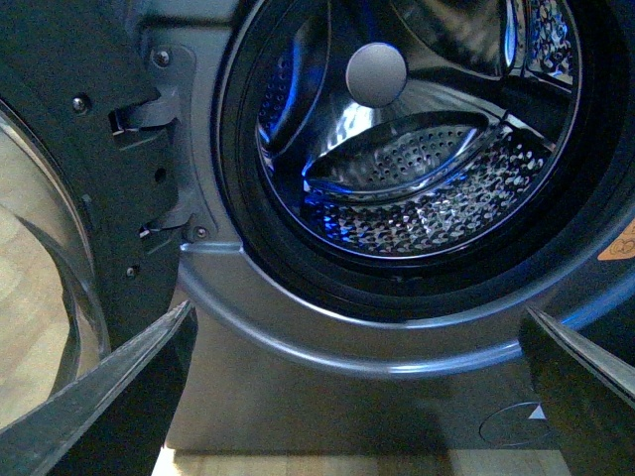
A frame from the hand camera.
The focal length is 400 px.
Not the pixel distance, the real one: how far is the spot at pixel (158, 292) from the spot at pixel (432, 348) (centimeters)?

About 31.7 cm apart.

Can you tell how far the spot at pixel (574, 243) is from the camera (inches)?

The camera is 15.9 in from the spot at pixel (574, 243).

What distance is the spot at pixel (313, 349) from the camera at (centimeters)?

I'd say 46.7 cm.

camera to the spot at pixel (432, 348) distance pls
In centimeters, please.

Roughly 47.3 cm from the viewpoint.

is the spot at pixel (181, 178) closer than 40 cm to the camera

Yes.

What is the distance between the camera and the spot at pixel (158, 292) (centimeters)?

33.5 cm.

